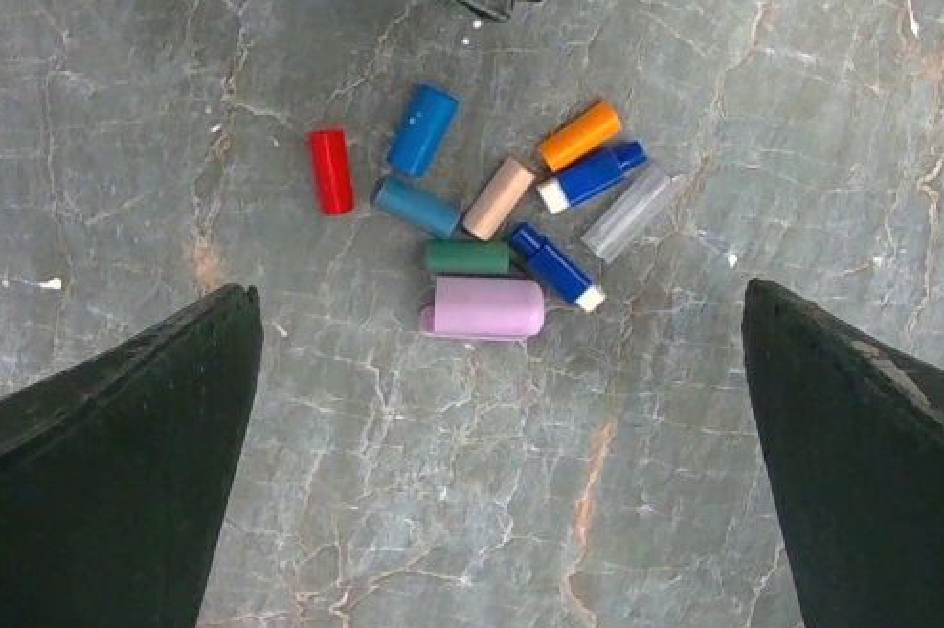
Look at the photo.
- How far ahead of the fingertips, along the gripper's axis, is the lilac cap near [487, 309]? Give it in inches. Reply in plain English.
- Moving straight along its axis, the tool tip reaches the level of the lilac cap near [487, 309] after 3.0 in.
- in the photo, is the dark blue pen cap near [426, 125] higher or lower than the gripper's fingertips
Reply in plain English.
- The dark blue pen cap near [426, 125] is higher in the photo.
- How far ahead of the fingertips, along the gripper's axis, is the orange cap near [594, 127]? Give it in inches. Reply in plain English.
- Moving straight along its axis, the tool tip reaches the level of the orange cap near [594, 127] after 5.1 in.
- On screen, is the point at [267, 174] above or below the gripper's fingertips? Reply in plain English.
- In the image, the point at [267, 174] is above the gripper's fingertips.
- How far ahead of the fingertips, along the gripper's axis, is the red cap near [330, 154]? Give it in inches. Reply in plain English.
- Moving straight along its axis, the tool tip reaches the level of the red cap near [330, 154] after 4.7 in.
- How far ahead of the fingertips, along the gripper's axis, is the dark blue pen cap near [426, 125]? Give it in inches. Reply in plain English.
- Moving straight along its axis, the tool tip reaches the level of the dark blue pen cap near [426, 125] after 4.9 in.
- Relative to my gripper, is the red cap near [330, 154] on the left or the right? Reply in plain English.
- In this image, the red cap near [330, 154] sits on the gripper's left.
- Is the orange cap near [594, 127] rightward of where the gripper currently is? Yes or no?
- yes
